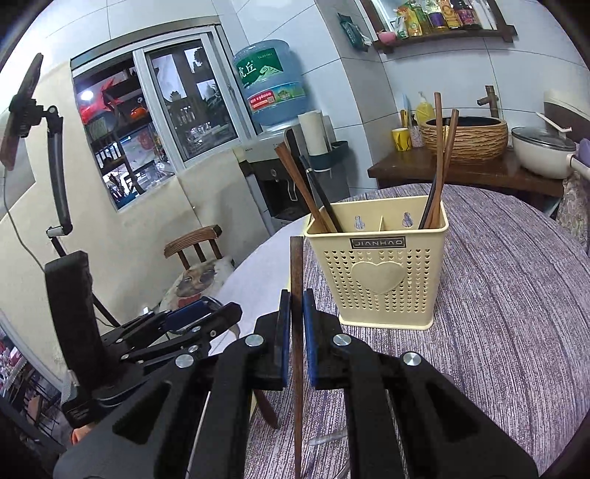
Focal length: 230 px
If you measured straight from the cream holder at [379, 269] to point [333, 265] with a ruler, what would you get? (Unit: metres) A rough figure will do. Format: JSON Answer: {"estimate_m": 0.05}
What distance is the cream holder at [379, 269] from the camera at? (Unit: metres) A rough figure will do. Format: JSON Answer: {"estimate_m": 0.22}
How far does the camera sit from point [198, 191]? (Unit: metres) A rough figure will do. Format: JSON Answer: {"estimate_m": 0.93}
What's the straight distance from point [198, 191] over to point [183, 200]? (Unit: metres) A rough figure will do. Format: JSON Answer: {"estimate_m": 0.08}
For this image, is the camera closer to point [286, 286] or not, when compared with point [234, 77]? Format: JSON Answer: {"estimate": true}
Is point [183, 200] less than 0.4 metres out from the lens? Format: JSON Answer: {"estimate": false}
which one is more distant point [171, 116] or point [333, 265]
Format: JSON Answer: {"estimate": "point [171, 116]"}
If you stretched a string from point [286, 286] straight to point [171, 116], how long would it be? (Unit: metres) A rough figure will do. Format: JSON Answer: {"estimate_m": 0.95}
